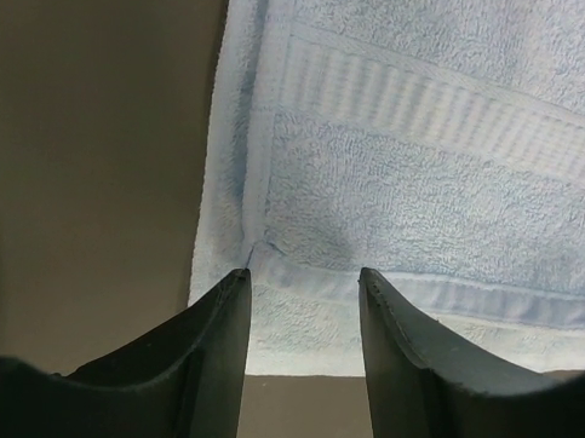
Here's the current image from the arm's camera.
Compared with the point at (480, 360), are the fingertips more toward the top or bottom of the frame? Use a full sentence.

The fingertips are nearer the top of the frame than the point at (480, 360).

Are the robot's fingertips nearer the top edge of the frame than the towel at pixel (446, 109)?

No.

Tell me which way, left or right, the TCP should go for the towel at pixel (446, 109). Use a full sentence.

To line up with the towel at pixel (446, 109), the gripper must shift right.

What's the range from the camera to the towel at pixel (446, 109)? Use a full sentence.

In this image, the depth of the towel at pixel (446, 109) is roughly 15.0 cm.

